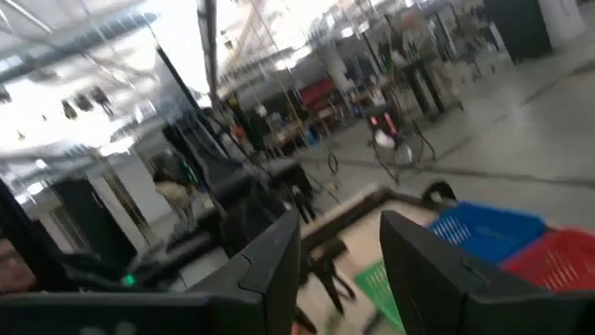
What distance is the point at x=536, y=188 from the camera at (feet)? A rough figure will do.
7

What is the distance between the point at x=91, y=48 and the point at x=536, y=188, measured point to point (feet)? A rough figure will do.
13

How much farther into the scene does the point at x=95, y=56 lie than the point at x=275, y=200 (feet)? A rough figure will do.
10

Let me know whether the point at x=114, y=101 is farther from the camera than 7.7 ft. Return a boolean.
true

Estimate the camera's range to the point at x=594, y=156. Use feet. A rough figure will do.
7

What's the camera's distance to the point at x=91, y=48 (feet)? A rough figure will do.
11

